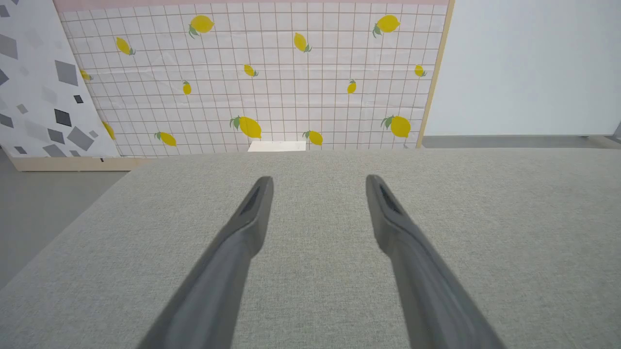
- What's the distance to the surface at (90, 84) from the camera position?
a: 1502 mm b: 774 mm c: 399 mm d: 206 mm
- b
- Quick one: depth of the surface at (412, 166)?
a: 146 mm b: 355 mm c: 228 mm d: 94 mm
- b
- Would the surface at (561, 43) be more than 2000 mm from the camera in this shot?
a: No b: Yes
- a
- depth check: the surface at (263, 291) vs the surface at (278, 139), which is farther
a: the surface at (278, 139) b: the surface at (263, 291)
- a
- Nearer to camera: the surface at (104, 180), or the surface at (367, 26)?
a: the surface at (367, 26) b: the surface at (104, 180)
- a
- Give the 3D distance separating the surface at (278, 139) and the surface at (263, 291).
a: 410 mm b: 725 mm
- b
